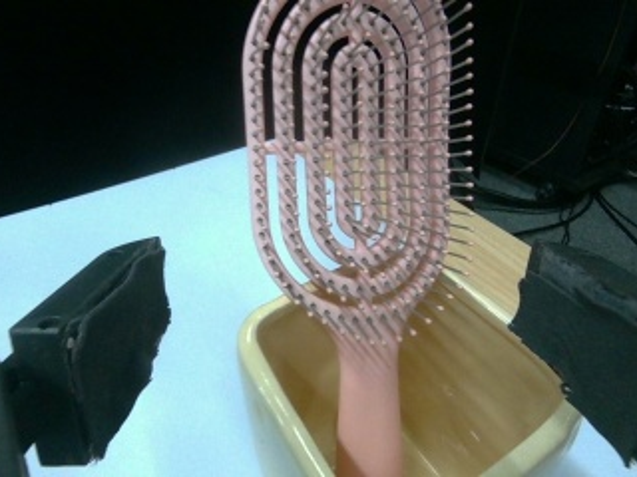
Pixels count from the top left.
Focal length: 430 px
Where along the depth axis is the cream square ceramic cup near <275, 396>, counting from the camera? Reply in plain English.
Estimated at 11.8 centimetres.
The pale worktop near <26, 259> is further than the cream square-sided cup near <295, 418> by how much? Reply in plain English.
About 22.7 centimetres.
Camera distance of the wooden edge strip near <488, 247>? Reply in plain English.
That's 36.2 centimetres.
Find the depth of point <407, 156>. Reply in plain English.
Estimated at 13.3 centimetres.
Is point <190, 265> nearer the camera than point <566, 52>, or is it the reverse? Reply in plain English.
Point <190, 265>, it seems.
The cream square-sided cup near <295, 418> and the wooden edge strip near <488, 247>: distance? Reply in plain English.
The distance is about 29.0 centimetres.
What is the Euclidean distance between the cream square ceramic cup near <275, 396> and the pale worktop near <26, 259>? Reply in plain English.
About 31.9 centimetres, straight-line.
